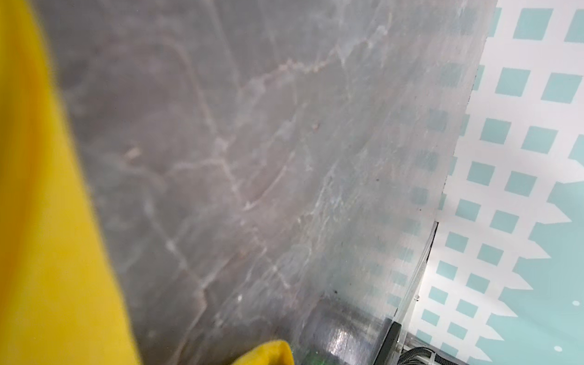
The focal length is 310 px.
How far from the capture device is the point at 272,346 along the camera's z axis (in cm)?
8.2

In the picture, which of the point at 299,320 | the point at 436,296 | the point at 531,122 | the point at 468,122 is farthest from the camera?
the point at 436,296

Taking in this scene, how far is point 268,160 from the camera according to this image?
0.205ft

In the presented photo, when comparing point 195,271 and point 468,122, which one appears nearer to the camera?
point 195,271

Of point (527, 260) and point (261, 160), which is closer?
point (261, 160)

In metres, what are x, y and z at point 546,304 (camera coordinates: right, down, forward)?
(0.392, 0.177, 0.470)

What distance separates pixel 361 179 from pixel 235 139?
72 mm

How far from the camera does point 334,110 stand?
0.270ft

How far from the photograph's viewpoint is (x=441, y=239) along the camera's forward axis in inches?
20.75

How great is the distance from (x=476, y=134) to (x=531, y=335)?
1.090 feet

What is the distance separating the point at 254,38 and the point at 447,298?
2.061ft

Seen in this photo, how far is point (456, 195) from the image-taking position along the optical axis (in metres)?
0.489

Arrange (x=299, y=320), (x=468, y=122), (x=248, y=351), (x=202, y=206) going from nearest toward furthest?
(x=202, y=206) → (x=248, y=351) → (x=299, y=320) → (x=468, y=122)

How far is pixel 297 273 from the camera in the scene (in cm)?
8.9

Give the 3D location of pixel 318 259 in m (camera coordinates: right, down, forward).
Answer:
(0.009, 0.024, 0.100)

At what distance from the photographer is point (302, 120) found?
7.0 centimetres

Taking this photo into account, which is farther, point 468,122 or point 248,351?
point 468,122

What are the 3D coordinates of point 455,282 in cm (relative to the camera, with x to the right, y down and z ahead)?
(28.9, 16.7, 54.1)

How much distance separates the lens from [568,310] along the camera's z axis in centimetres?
45.5

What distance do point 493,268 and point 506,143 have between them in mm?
194

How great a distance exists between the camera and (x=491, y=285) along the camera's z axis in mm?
507

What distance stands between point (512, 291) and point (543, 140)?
0.232 metres

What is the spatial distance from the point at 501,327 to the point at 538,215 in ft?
0.688
